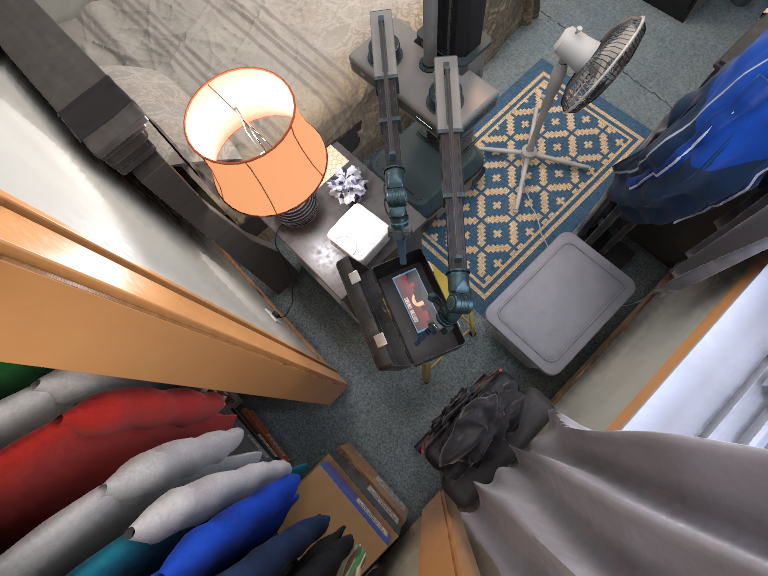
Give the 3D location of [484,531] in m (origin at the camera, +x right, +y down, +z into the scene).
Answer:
(0.273, 0.660, 1.157)

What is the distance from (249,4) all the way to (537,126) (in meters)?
1.694

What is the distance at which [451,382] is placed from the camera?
2.206 meters

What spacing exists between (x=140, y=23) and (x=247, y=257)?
1551 mm

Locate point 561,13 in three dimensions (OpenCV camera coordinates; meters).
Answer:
(1.176, -1.818, 2.825)

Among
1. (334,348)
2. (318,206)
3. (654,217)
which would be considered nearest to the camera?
(654,217)

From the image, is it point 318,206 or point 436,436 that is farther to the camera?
point 318,206

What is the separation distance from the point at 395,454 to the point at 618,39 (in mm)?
2065

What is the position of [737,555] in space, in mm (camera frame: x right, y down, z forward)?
(275, 208, 332)

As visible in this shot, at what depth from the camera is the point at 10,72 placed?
4.388 feet

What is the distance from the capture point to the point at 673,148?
1241 millimetres

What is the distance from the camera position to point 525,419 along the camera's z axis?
151.1 centimetres

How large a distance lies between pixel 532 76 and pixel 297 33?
1466mm

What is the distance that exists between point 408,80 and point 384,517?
1718 millimetres

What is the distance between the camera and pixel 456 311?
4.262 ft

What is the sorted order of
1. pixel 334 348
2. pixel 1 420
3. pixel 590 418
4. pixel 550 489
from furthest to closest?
1. pixel 334 348
2. pixel 590 418
3. pixel 550 489
4. pixel 1 420

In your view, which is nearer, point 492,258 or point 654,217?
point 654,217

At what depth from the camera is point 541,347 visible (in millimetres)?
1860

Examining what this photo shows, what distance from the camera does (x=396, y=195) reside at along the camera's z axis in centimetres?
142.2

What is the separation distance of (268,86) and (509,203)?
5.114 feet

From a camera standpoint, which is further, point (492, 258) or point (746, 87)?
point (492, 258)

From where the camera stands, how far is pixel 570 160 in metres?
2.501

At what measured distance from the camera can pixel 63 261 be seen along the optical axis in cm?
49.9
